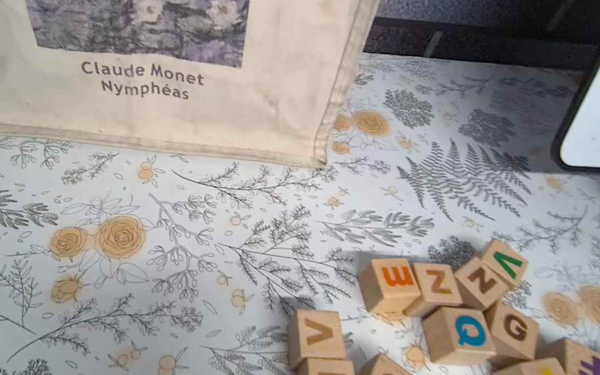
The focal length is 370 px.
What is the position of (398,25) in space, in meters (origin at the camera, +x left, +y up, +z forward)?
(-0.124, 0.203, 0.556)

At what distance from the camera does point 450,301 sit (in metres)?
0.292

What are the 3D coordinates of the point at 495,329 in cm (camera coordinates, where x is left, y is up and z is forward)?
(-13.2, -9.4, 28.8)

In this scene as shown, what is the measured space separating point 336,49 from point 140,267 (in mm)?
228

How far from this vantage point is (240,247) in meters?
0.306

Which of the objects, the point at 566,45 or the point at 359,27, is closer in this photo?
the point at 359,27

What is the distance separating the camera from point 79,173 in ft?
1.003

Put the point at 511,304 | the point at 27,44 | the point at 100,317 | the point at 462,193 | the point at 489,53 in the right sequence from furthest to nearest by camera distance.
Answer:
the point at 489,53, the point at 462,193, the point at 511,304, the point at 27,44, the point at 100,317

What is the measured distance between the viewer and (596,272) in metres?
0.389

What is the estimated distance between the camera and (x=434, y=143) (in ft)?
1.477

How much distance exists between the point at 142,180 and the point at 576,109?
0.361m

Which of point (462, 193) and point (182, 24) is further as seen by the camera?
point (462, 193)

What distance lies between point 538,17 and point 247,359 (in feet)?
1.897

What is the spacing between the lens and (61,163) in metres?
0.307

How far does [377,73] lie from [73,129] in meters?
0.368

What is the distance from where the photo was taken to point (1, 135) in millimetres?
305

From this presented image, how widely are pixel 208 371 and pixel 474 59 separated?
0.566 metres

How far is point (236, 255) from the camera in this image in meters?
0.301

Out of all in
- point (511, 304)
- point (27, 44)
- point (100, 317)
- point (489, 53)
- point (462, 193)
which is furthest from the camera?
point (489, 53)

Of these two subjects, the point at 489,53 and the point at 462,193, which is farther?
the point at 489,53

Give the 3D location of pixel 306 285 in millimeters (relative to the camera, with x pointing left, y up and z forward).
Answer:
(-3, -75, 302)

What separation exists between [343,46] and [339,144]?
0.112m

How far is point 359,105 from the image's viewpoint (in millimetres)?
461
